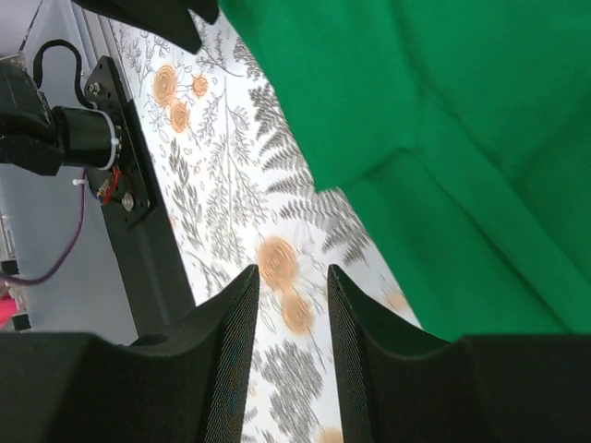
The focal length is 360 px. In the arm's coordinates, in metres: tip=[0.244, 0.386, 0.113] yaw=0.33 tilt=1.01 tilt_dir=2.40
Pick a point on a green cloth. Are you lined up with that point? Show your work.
Green cloth: at (444, 111)
Going straight down, the gripper lands at: (384, 252)
Gap right in the picture ≈ 0.035 m
Gap up in the picture ≈ 0.079 m
Picture right, in the arm's axes = (cos(yaw), sin(yaw)) = (cos(0.33), sin(0.33)) = (0.946, 0.324)
Picture up, in the arm's axes = (-sin(yaw), cos(yaw)) = (-0.324, 0.946)
Move = gap right * picture right + gap up * picture up = 0.035 * (0.946, 0.324) + 0.079 * (-0.324, 0.946) = (0.008, 0.086) m
Goal = tip + move = (0.244, 0.386) + (0.008, 0.086) = (0.252, 0.472) m
Distance to move = sqrt(0.008^2 + 0.086^2) = 0.086 m
Lined up (within 0.02 m)? 0.086 >= 0.02, so no
